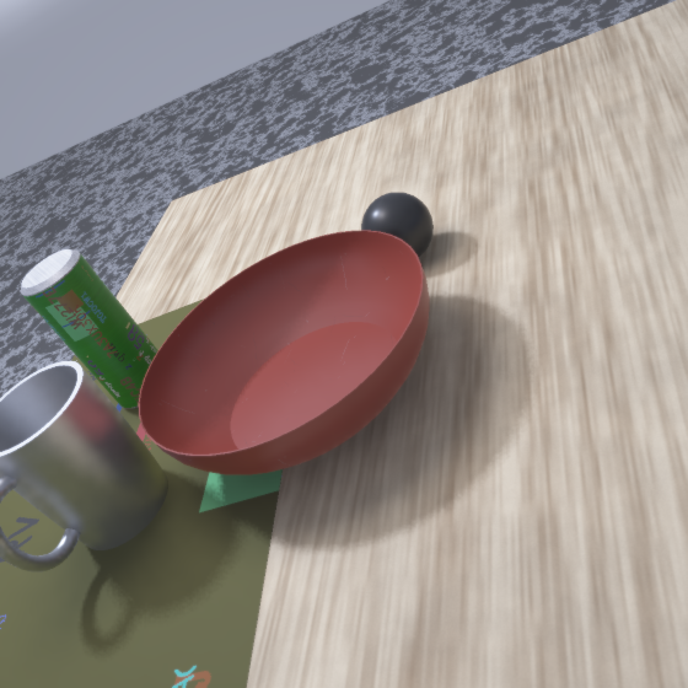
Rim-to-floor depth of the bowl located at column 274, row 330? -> 5.5 centimetres
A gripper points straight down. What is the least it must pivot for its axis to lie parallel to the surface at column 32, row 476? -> 1°
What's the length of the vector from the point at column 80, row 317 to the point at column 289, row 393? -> 17.4 centimetres
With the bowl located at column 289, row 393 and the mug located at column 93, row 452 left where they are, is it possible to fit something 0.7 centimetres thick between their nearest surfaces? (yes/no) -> Yes
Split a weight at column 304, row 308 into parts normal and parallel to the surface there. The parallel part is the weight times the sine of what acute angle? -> 41°
